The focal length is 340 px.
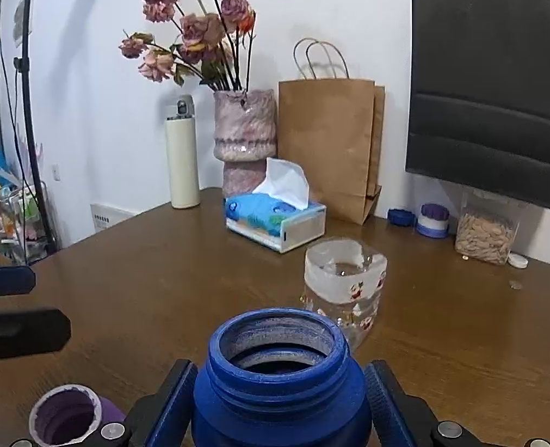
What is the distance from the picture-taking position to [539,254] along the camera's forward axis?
484 millimetres

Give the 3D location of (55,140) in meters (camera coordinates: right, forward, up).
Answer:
(-1.076, 1.374, 0.455)

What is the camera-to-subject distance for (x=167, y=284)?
409 mm

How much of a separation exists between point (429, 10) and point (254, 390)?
0.537m

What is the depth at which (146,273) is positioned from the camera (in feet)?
1.427

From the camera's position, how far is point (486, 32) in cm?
34.7

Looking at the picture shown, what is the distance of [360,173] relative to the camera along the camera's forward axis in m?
0.581

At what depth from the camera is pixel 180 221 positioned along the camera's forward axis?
61.7cm

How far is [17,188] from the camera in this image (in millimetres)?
1565

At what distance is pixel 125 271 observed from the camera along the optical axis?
0.442 metres

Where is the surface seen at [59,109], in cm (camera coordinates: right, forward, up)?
(-100.0, 127.5, 57.9)

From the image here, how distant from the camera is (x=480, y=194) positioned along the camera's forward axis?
436mm

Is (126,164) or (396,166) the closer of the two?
(396,166)

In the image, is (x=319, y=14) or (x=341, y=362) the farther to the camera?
(x=319, y=14)

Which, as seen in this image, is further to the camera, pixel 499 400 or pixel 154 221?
pixel 154 221

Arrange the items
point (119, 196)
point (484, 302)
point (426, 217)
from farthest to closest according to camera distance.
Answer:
point (119, 196) → point (426, 217) → point (484, 302)

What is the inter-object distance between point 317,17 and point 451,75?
32.0 cm

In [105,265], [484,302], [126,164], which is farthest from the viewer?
[126,164]

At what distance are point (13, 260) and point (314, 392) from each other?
83.37 inches

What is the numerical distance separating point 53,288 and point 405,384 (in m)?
0.461

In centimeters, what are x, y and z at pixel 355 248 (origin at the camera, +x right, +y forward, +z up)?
(7.6, 30.9, -2.3)

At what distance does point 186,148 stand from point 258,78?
22.7 centimetres

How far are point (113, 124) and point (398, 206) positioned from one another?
38.38 inches
